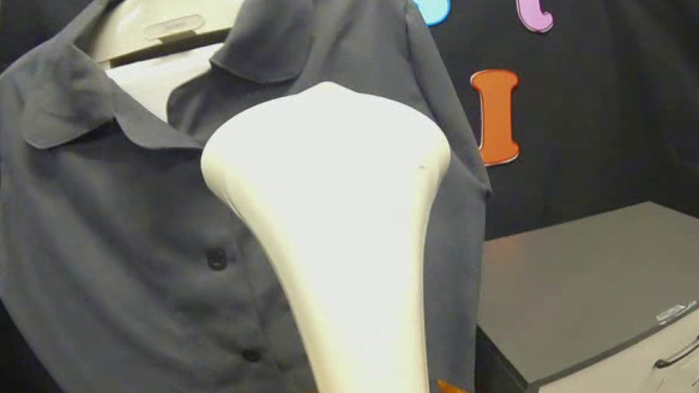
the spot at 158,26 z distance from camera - 0.274 m
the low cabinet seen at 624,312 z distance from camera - 0.370 m
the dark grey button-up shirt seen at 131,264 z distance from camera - 0.288 m
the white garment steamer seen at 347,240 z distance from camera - 0.115 m
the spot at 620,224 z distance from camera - 0.609 m
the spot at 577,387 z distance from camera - 0.327 m
